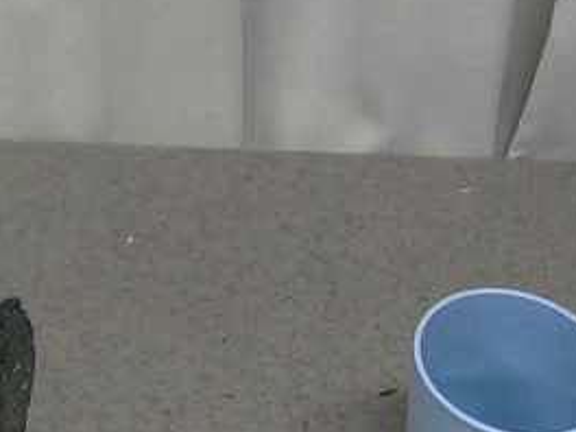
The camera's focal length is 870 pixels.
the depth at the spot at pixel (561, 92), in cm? The spot at pixel (561, 92) sits about 61.5 centimetres away.
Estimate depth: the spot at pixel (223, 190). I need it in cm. 60.5 centimetres.
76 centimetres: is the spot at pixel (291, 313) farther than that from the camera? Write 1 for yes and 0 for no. 0
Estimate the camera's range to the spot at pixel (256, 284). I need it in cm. Roughly 52.8 centimetres from the viewpoint.
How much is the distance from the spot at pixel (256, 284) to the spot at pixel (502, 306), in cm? About 19.2 centimetres, straight-line.
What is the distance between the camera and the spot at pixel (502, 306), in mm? Close to 371 millimetres.
